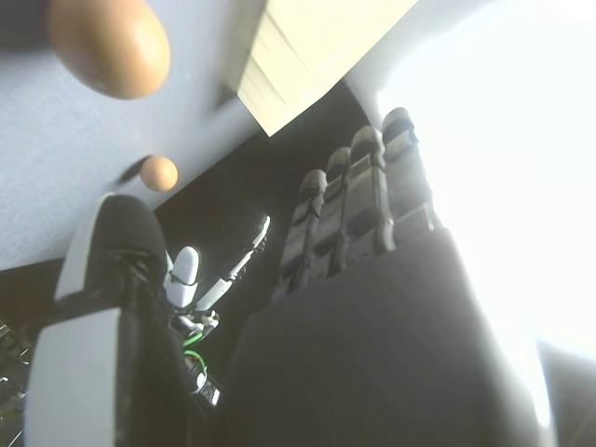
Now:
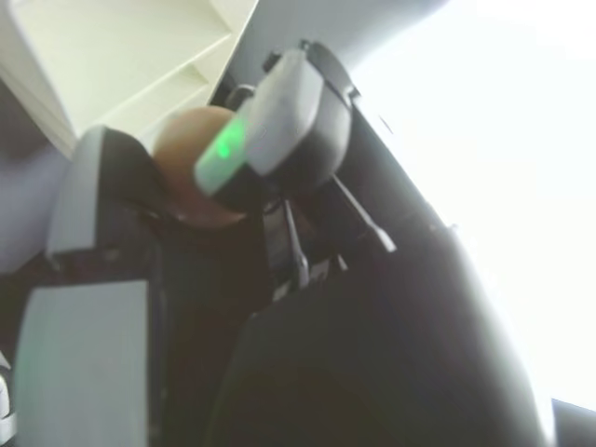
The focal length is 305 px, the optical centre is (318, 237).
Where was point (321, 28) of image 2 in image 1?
[429, 14]
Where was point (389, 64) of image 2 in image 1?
[483, 42]
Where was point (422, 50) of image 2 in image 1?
[513, 30]
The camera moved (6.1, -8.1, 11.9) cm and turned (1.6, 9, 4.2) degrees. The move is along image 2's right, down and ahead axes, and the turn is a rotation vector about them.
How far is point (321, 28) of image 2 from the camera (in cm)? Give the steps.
In image 1: (429, 14)
Lens distortion: small
Corrected for the turn = (429, 14) rotated by (-1.6, -9, -4.2) degrees = (361, 30)
Shift in x = 361 − 321 = 40 px
Pixels from centre = 361 − 318 = 43 px
Depth = (focal length × move right − pixels from centre × move ahead) / shift = (305 × 6.1 − 43 × 11.9) / 40 = (1860.5 − 511.7) / 40 = 1348.8 / 40 = 33.7 cm
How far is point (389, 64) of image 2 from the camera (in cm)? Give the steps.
In image 1: (483, 42)
Lens distortion: small
Corrected for the turn = (483, 42) rotated by (-1.6, -9, -4.2) degrees = (411, 57)
Shift in x = 411 − 389 = 22 px
Pixels from centre = 411 − 318 = 93 px
Depth = (focal length × move right − pixels from centre × move ahead) / shift = (305 × 6.1 − 93 × 11.9) / 22 = (1860.5 − 1106.7) / 22 = 753.8 / 22 = 34.3 cm
